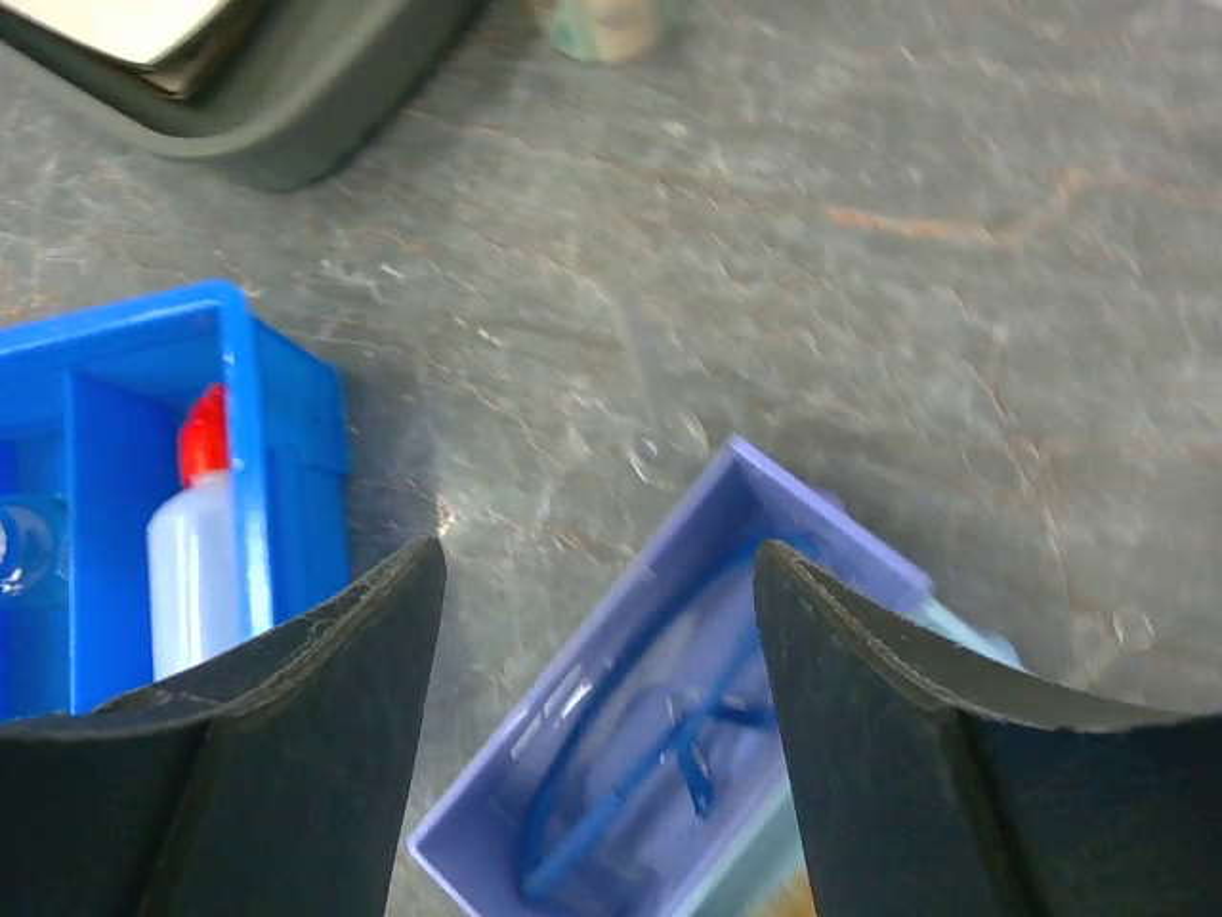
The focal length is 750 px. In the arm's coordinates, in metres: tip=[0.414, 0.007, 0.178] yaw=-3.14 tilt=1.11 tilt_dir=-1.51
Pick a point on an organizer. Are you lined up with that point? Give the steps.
Organizer: at (100, 383)
Where the gripper would land if it went straight down: (636, 594)
Offset right in the picture ≈ -0.223 m
Offset up in the picture ≈ 0.088 m
Picture right, in the arm's axes = (cos(yaw), sin(yaw)) = (cos(-3.14), sin(-3.14)) = (-1.000, -0.002)
Picture up, in the arm's axes = (-sin(yaw), cos(yaw)) = (0.002, -1.000)
Move = offset right * picture right + offset up * picture up = -0.223 * (-1.000, -0.002) + 0.088 * (0.002, -1.000) = (0.223, -0.088) m
Goal = tip + move = (0.414, 0.007) + (0.223, -0.088) = (0.637, -0.081) m
Distance to move = sqrt(0.223^2 + (-0.088)^2) = 0.240 m
Lined up (within 0.02 m)? 0.240 >= 0.02, so no
